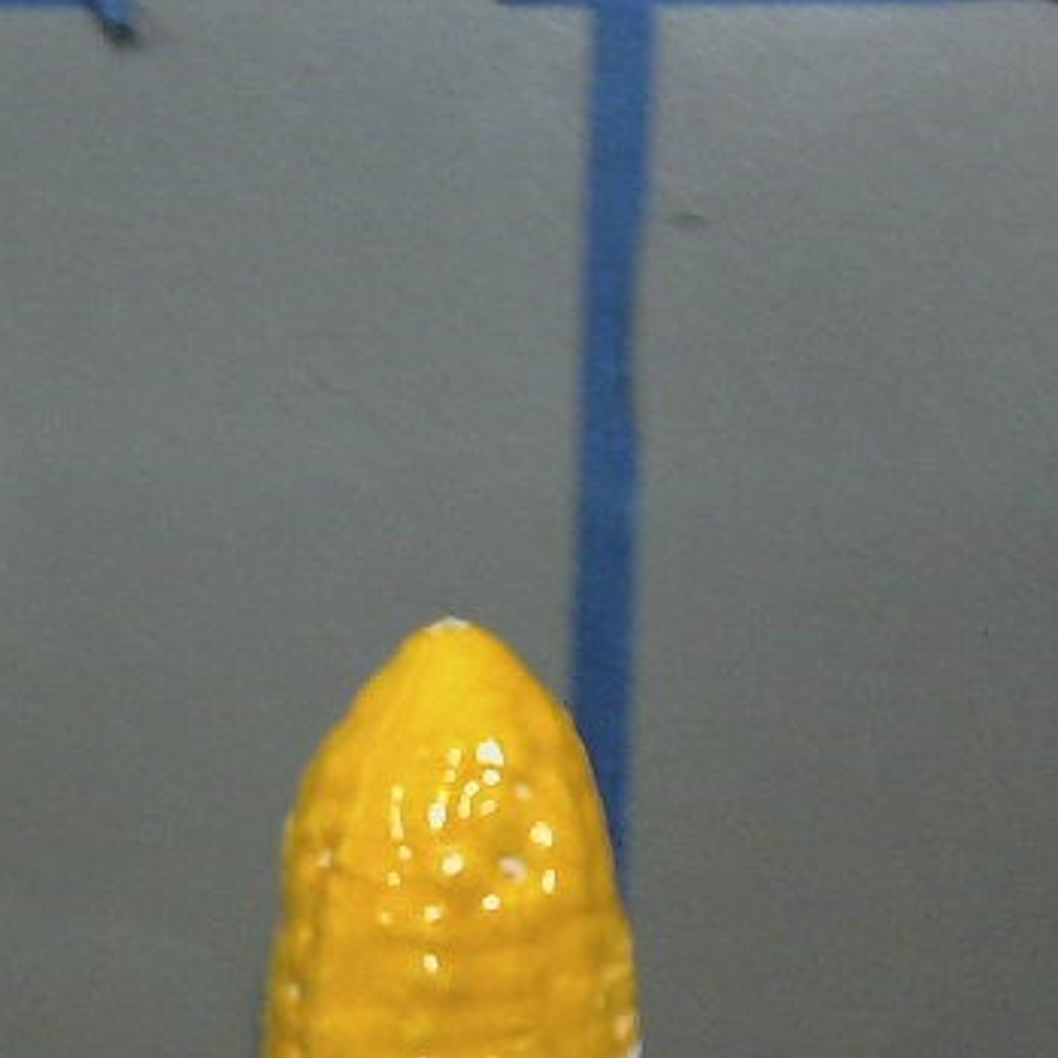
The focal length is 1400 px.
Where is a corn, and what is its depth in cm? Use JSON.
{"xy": [456, 998], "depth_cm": 13.1}
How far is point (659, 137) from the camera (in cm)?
22.1
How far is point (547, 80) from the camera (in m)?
0.223
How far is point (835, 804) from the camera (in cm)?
22.0
